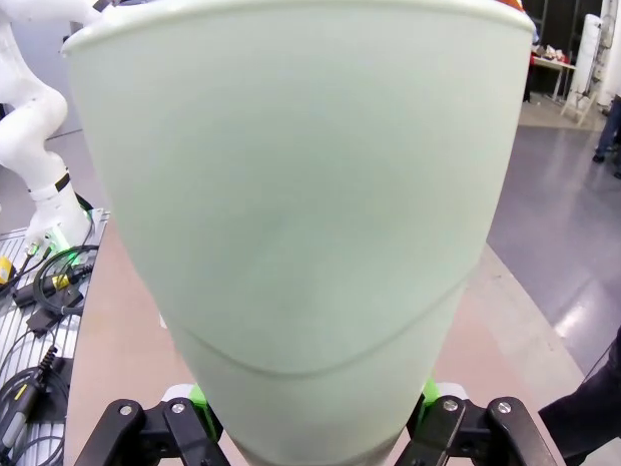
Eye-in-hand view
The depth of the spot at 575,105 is 3744 millimeters.
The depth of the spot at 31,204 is 2208 millimeters.
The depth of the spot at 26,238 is 733 millimeters.
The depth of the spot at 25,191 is 2366 millimeters.
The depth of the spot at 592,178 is 2628 millimeters.
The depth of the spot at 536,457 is 62 millimeters.
